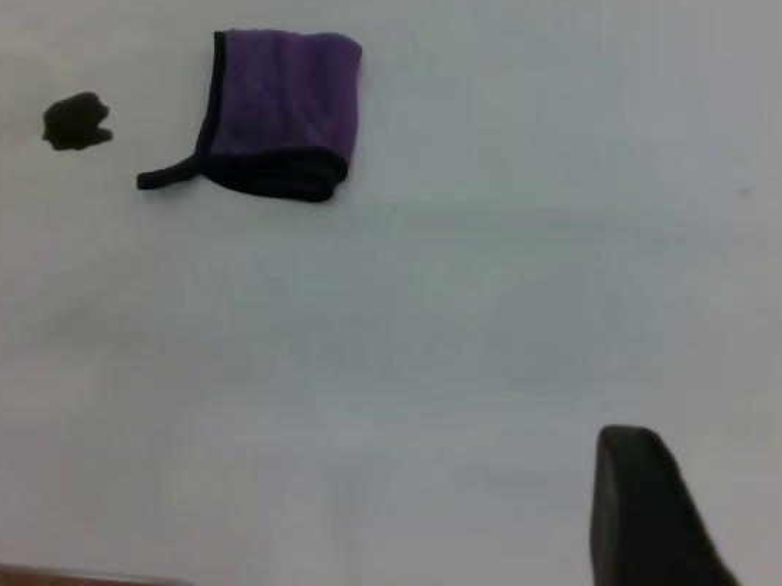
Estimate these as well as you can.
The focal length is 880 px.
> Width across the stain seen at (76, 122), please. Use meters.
0.040
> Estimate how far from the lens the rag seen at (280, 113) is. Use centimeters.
56.0
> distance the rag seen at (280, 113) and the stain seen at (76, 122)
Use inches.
5.6
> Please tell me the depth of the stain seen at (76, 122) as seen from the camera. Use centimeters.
58.7
